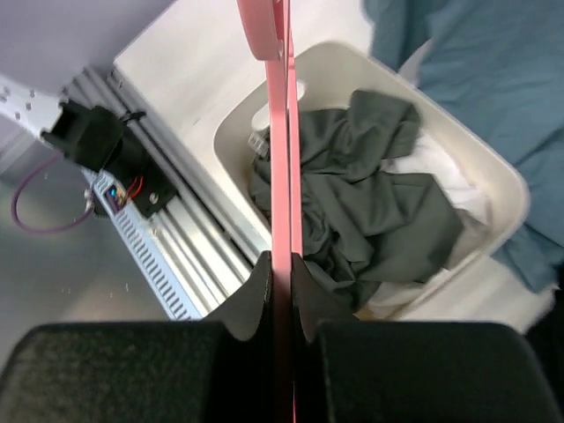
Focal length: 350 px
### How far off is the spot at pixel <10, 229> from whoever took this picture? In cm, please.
63.6 cm.

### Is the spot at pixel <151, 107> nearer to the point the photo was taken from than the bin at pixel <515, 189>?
Nope.

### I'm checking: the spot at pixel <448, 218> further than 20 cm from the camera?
Yep.

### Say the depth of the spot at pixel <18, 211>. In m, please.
0.645 m.

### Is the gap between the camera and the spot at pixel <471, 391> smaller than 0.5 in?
Nope.

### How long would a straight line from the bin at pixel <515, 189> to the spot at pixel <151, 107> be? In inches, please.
22.7 in.

